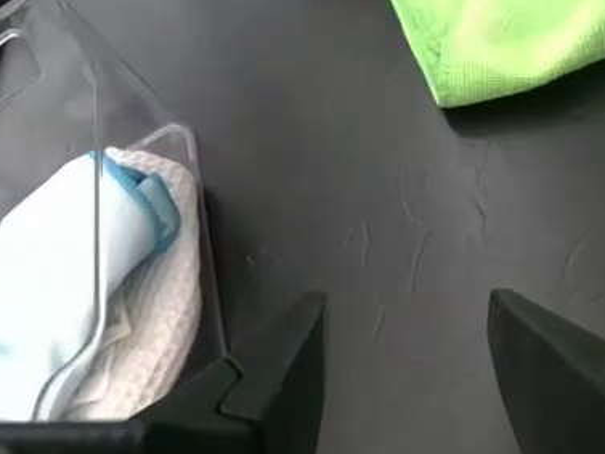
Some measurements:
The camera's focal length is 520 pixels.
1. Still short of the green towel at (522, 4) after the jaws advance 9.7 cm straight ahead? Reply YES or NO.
YES
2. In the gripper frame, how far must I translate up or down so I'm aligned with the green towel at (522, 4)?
up 7.0 cm
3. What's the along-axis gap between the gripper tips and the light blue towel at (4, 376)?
9.5 cm
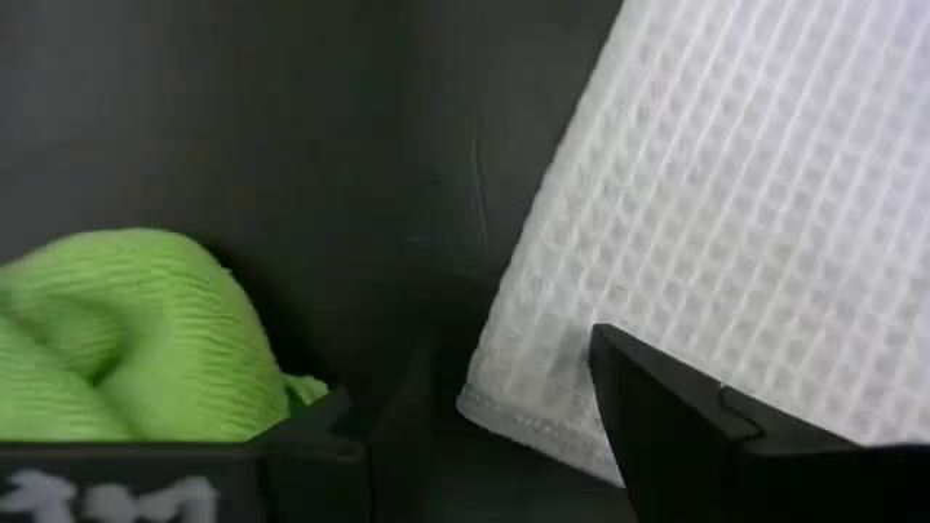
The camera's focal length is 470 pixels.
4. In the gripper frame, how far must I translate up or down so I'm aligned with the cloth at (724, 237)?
up 2.0 cm
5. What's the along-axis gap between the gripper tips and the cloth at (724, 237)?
1.7 cm
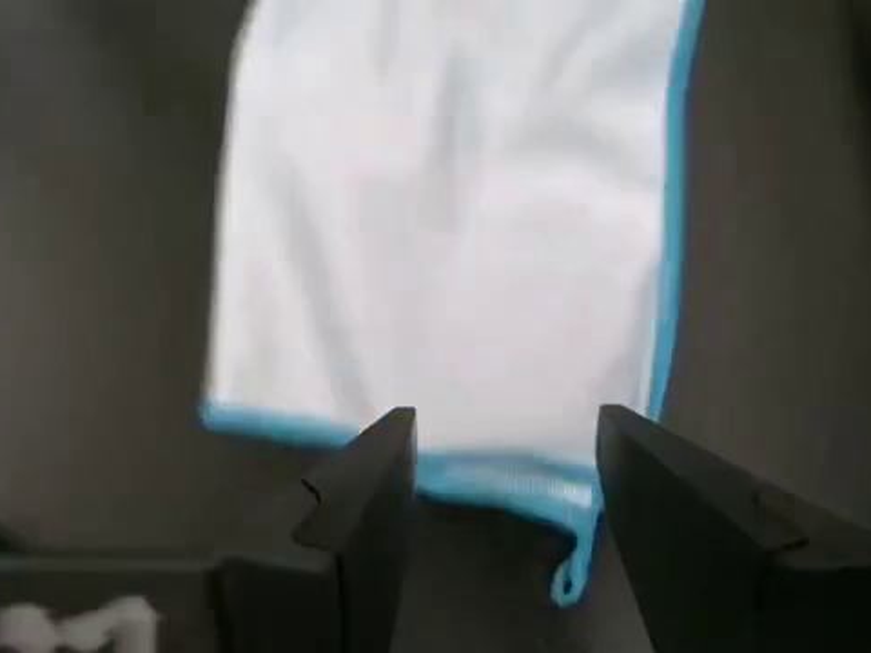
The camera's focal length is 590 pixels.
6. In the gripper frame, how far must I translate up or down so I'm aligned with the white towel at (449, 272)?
up 0.2 cm
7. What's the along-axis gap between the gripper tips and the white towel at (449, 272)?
10.2 cm
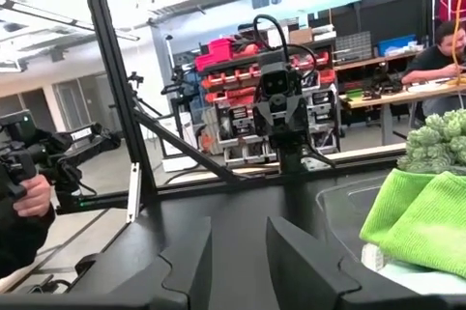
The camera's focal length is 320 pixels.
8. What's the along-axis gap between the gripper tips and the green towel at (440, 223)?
13.9 cm
